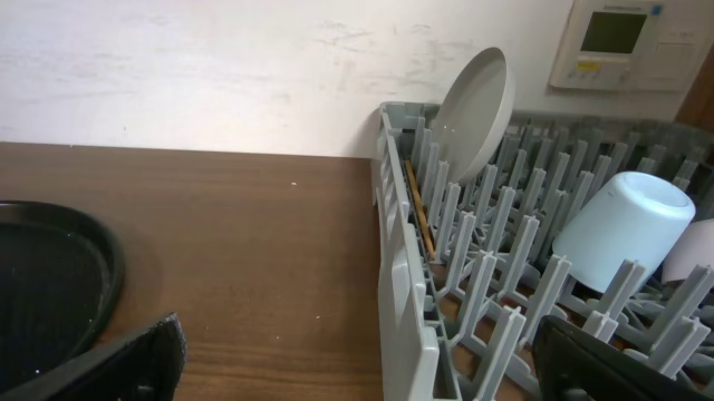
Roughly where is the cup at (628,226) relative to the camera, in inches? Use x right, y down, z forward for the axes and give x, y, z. [8.1, 0.8, 10.6]
